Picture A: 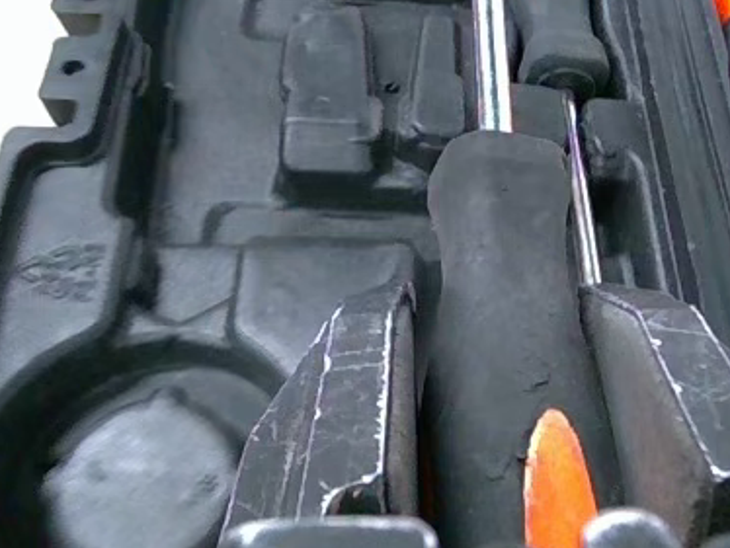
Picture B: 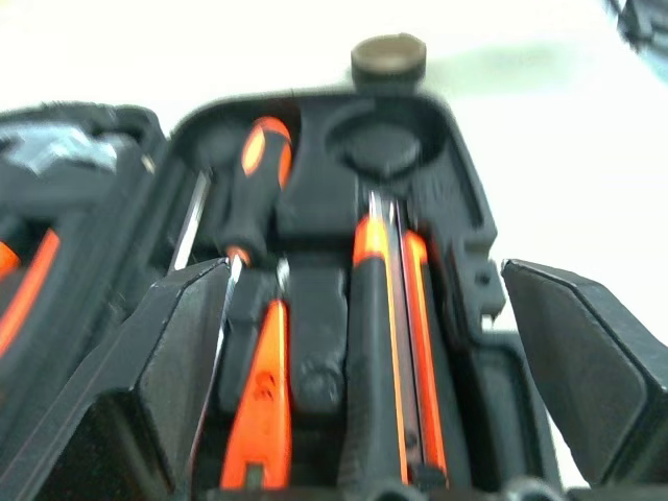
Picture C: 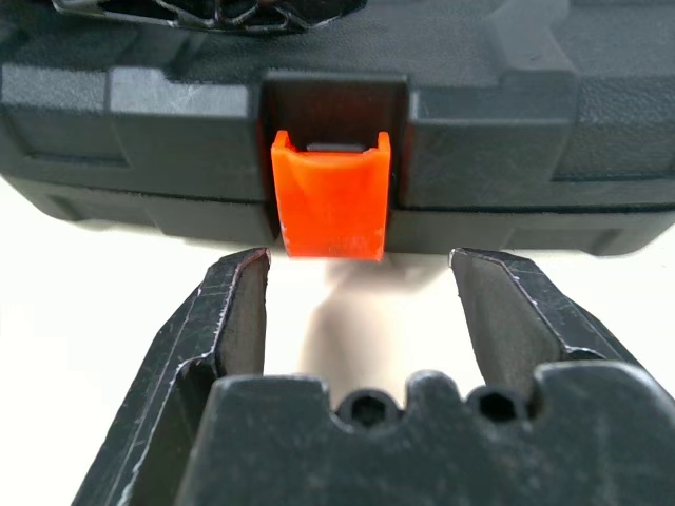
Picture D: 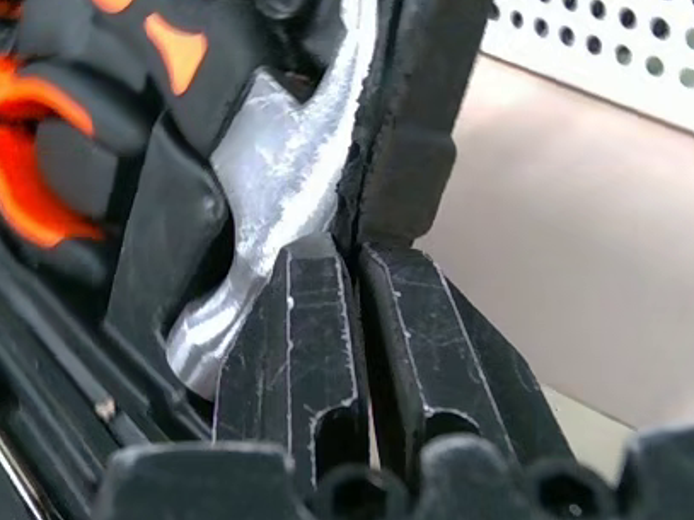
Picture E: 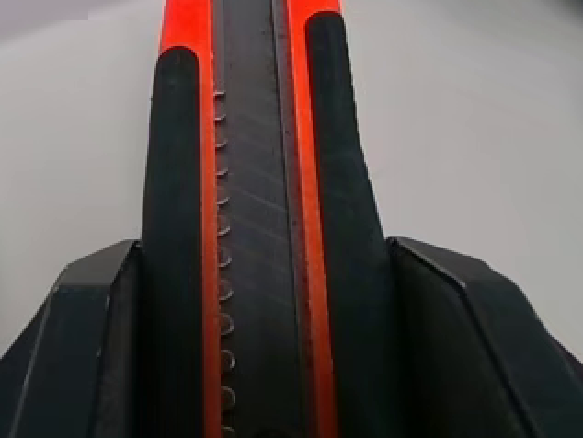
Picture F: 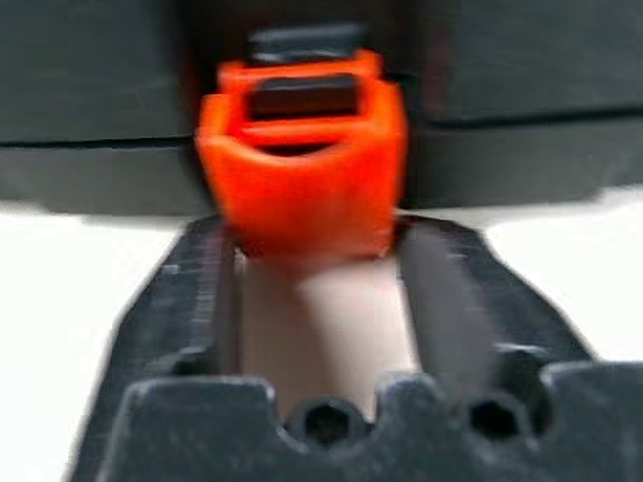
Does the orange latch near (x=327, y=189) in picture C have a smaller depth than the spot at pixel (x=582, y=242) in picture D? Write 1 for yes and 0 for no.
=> 1
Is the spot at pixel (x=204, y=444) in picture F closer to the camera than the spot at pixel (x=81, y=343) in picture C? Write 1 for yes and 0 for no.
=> 1
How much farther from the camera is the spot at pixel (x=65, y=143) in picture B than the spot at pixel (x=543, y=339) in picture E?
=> 0.142 meters
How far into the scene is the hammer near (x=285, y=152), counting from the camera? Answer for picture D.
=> 0.109 meters
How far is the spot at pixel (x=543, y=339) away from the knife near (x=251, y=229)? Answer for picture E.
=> 0.038 meters
